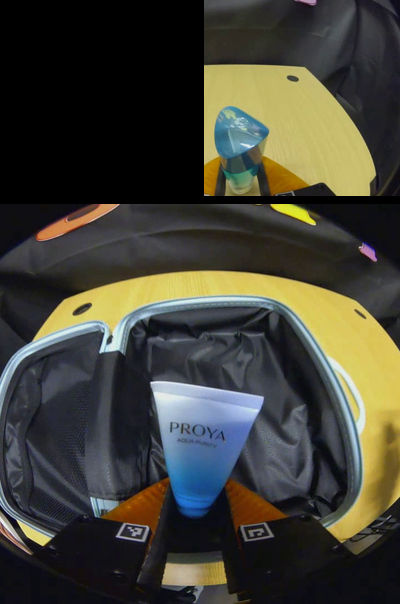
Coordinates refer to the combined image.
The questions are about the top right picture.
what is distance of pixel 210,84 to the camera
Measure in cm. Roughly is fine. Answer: about 46 centimeters
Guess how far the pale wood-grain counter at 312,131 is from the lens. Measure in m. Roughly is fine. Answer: about 0.41 meters
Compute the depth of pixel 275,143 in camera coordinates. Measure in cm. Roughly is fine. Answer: about 34 centimeters
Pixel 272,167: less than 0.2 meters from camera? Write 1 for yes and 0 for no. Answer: 1
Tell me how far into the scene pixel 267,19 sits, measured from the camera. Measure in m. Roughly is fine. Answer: about 0.56 meters
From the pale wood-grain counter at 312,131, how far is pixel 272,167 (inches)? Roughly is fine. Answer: about 12 inches
